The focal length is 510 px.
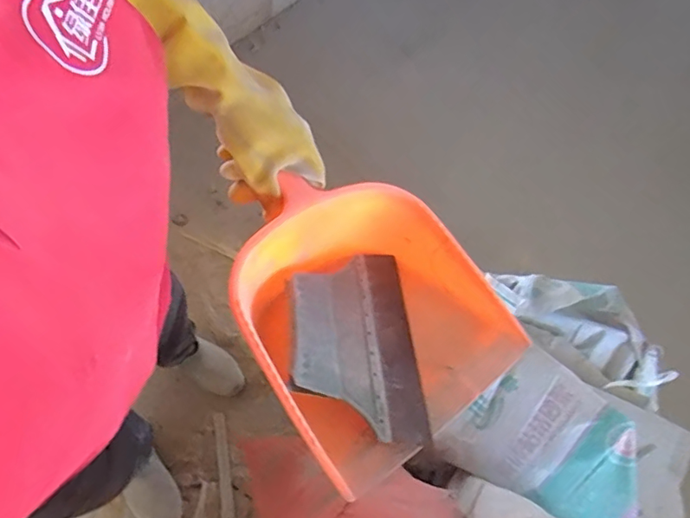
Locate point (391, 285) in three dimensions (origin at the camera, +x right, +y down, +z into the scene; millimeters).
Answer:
(48, 27, 528)

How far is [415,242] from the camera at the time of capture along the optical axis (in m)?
0.539

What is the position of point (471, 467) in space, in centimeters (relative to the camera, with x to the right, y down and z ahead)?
(20.2, 33.4, 81.9)

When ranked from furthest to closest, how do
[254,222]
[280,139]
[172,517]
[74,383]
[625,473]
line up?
[254,222] > [172,517] > [625,473] > [280,139] > [74,383]

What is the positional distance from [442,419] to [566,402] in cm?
46.9

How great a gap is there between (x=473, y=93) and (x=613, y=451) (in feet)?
4.678

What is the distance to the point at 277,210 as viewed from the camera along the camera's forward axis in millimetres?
480

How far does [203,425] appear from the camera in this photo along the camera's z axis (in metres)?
1.155

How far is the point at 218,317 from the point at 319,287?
800 mm

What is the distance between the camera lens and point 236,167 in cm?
47.1

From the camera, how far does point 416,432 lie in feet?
1.399

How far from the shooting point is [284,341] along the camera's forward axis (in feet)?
1.626

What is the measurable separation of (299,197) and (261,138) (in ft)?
0.221

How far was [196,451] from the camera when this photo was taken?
3.702ft

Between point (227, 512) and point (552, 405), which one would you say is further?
point (227, 512)

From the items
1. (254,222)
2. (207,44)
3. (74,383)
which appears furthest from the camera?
(254,222)

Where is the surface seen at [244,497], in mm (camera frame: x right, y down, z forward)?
(-215, 511, 1094)

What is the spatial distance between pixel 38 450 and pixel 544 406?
29.95 inches

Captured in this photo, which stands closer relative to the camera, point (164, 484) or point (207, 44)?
point (207, 44)

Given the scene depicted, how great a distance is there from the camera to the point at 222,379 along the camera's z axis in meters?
1.157

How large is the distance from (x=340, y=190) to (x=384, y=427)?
0.734 ft

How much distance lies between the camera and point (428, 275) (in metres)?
0.541

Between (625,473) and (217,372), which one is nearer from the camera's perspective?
(625,473)
